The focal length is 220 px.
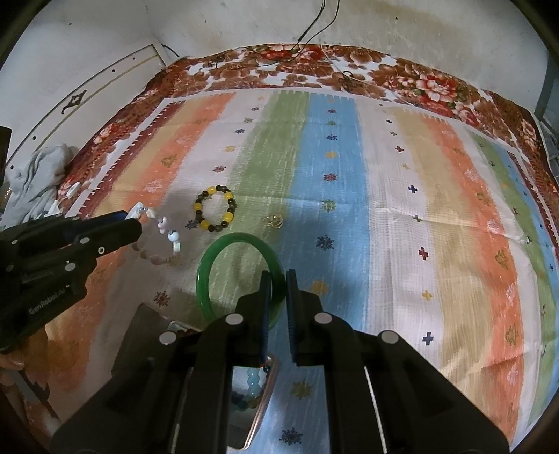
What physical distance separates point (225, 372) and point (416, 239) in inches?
11.58

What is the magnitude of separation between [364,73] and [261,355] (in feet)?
2.826

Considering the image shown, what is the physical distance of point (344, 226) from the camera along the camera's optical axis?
0.279 metres

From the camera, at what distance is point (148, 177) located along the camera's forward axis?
0.375 meters

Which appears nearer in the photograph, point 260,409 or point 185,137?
point 260,409

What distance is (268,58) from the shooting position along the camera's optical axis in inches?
27.49

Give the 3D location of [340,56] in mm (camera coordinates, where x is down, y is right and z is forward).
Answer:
(-680, 246, 638)

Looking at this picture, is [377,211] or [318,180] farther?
[318,180]

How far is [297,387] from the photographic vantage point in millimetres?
173

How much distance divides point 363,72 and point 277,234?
72.8 centimetres

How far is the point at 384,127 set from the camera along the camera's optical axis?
41.1 cm

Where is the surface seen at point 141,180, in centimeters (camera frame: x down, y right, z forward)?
(-9.5, -28.8, 37.3)

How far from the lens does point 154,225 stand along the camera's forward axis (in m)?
0.303

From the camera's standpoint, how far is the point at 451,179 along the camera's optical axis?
0.315m

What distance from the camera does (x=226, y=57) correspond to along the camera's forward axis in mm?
744

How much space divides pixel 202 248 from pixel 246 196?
104 millimetres

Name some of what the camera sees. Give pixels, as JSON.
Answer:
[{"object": "charm bracelet", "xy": [164, 241]}, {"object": "green bangle", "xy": [206, 276]}]

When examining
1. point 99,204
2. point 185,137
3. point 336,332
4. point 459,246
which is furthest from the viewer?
point 185,137
